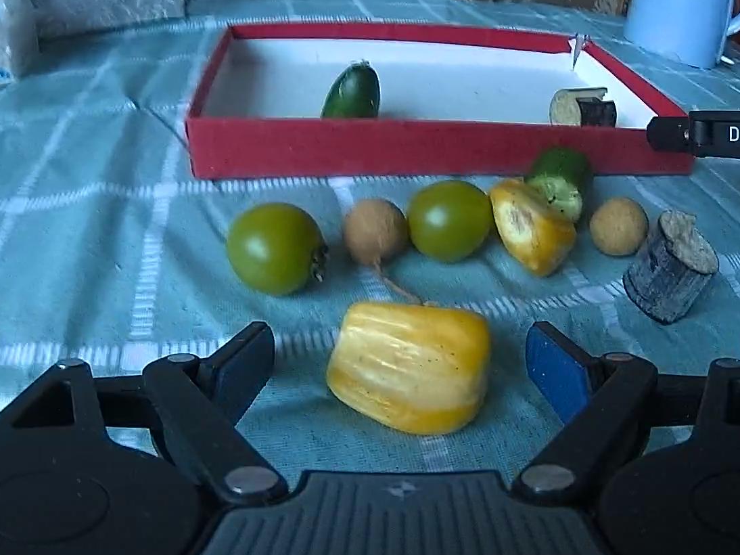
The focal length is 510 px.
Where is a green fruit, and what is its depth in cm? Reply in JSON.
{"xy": [351, 92], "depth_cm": 27.5}
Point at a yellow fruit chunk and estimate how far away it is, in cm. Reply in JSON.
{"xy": [410, 388], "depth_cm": 13.6}
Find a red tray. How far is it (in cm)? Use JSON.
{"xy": [434, 155], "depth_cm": 25.8}
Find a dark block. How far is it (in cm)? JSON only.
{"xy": [583, 107], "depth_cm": 30.4}
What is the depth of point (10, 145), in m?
0.26
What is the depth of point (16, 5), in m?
0.32
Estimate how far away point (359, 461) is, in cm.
13.3
